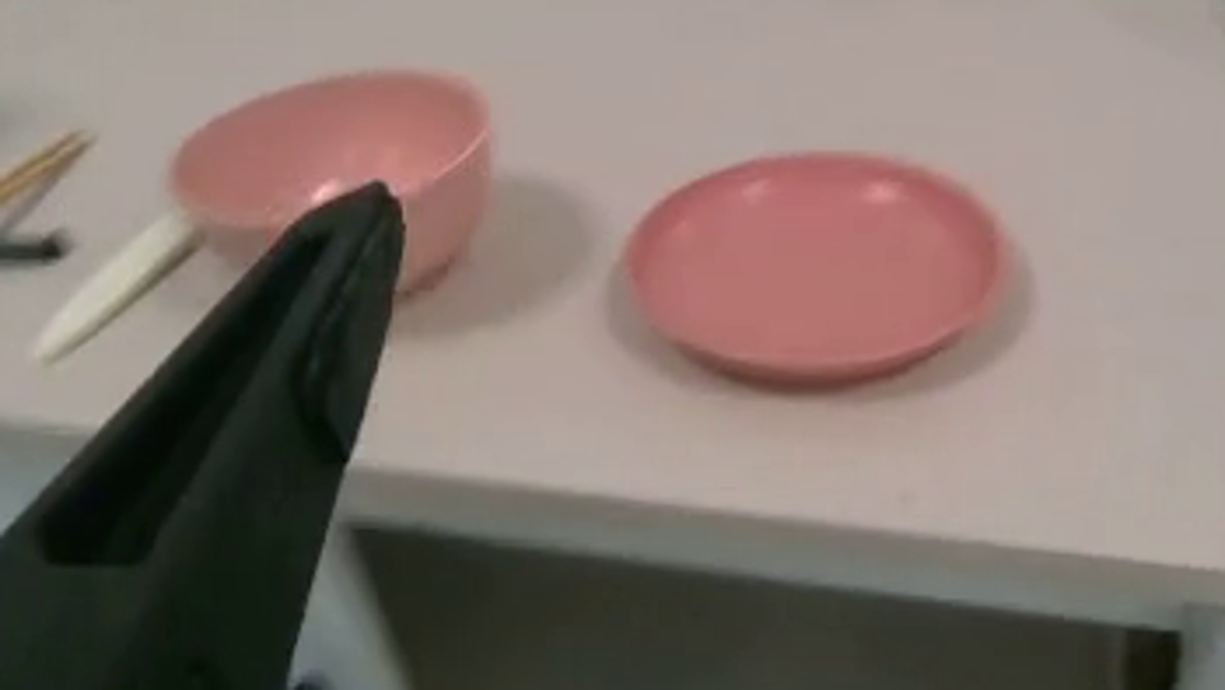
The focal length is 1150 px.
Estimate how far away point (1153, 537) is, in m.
0.388
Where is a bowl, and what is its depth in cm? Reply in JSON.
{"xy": [337, 131], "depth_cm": 57.6}
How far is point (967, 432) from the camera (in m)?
0.438
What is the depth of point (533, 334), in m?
0.505
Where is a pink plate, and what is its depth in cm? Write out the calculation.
Position in the image: (820, 253)
Edge pixels: (628, 267), (1002, 267)
Apparent size = 1002 - 628 = 374 px
Physical size: about 16.6 cm
Distance = focal length * physical size / apparent size = 1150 * 16.6 / 374 = 51.0 cm
